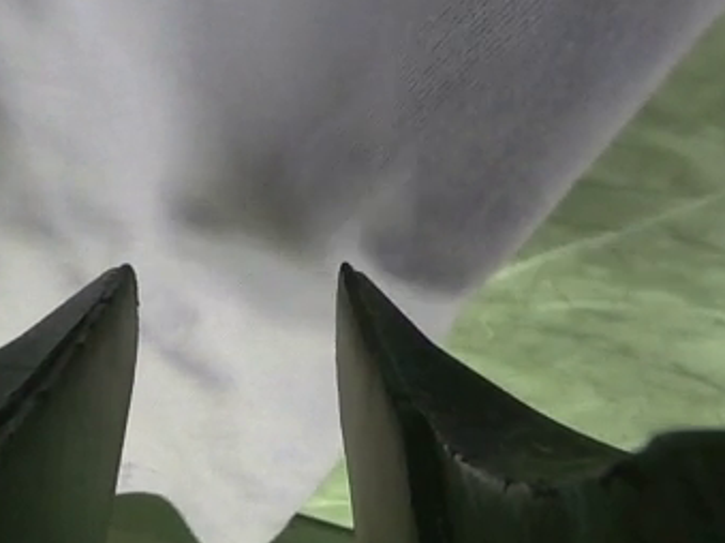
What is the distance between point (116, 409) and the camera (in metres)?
0.13

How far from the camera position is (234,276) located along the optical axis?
170mm

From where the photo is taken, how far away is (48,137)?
137 mm

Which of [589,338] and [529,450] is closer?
[529,450]

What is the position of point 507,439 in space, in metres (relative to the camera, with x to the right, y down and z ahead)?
(0.012, 0.014, 0.078)

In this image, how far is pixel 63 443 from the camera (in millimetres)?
97

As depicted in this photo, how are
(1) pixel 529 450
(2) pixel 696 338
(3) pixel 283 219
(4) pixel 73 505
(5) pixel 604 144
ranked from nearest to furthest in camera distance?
1. (1) pixel 529 450
2. (4) pixel 73 505
3. (5) pixel 604 144
4. (3) pixel 283 219
5. (2) pixel 696 338

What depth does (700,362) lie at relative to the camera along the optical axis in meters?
0.18

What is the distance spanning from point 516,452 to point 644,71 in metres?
0.07

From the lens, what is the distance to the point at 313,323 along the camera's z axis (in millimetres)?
183

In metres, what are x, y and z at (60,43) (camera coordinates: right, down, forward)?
(-0.045, -0.034, 0.118)

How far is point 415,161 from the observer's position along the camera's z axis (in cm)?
13.7

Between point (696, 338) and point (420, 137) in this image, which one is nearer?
point (420, 137)

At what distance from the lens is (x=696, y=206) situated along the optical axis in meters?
0.14

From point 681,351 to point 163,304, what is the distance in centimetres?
10.7

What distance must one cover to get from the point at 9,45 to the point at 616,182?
96mm

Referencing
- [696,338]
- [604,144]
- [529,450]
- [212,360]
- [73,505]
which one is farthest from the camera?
[212,360]

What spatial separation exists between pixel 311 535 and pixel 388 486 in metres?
0.25

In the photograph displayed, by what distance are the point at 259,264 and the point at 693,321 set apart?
83 mm

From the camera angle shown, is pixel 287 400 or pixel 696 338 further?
pixel 287 400

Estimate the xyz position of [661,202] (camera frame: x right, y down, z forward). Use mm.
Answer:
(47, -11, 139)

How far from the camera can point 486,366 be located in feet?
0.64

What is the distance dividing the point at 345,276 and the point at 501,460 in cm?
7.1
